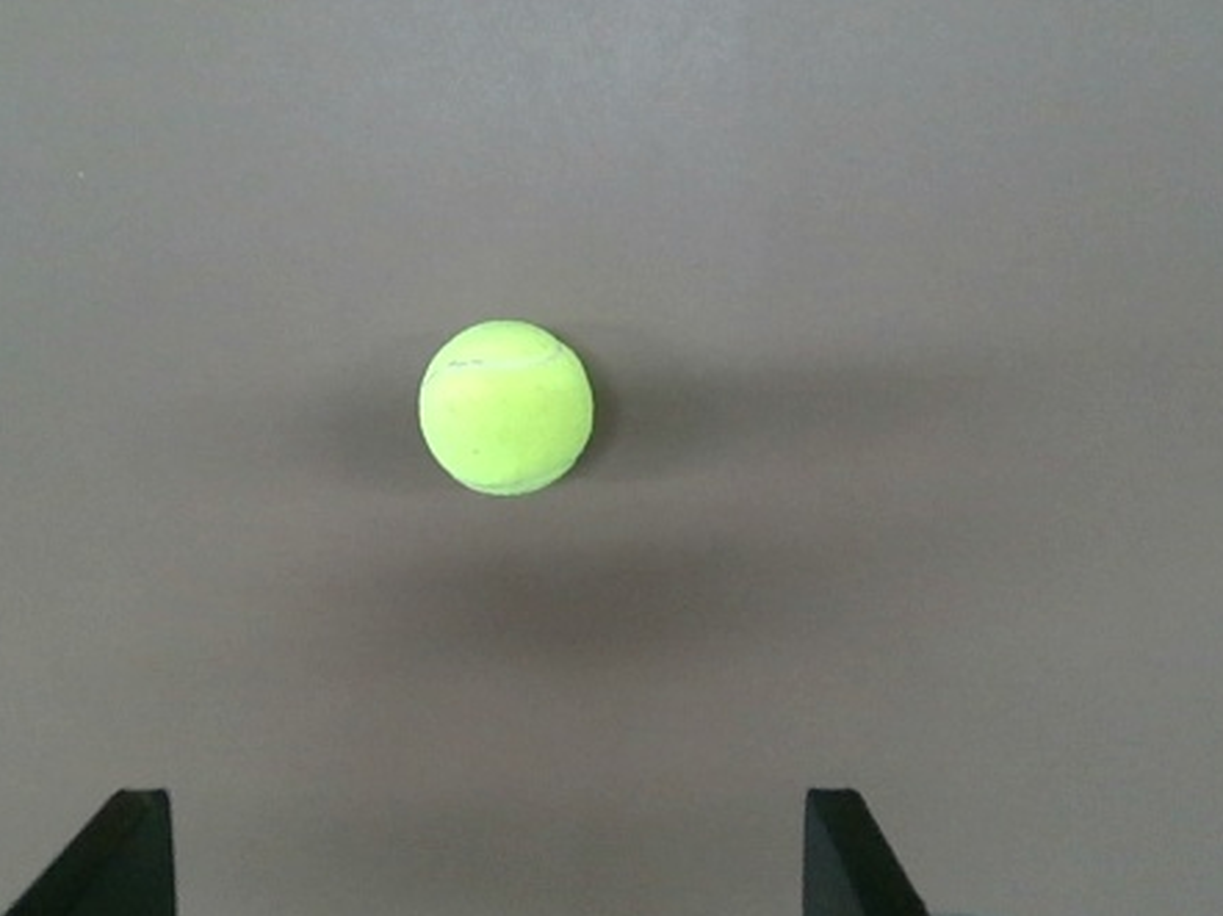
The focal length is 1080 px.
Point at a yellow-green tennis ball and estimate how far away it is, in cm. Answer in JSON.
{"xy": [504, 391], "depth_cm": 39.6}
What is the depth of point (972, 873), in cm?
47.4
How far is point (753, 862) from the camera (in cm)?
47.9
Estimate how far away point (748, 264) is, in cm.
42.2
